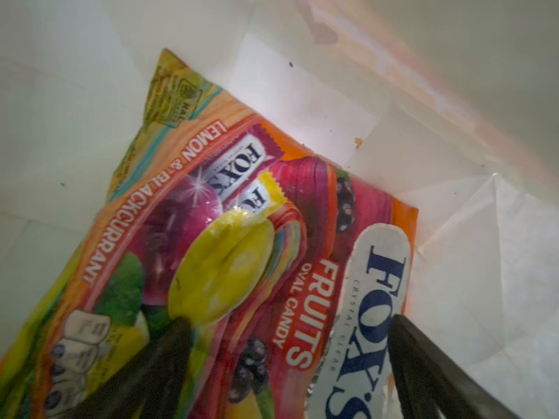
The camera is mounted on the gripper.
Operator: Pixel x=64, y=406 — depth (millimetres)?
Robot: That's 87 millimetres.
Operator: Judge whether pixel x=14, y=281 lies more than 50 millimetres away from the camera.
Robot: yes
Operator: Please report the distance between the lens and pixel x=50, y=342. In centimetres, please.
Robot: It's about 8.9 centimetres away.
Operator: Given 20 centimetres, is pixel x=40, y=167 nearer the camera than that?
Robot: yes
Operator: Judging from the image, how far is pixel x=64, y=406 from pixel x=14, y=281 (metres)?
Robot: Just about 0.047 metres.
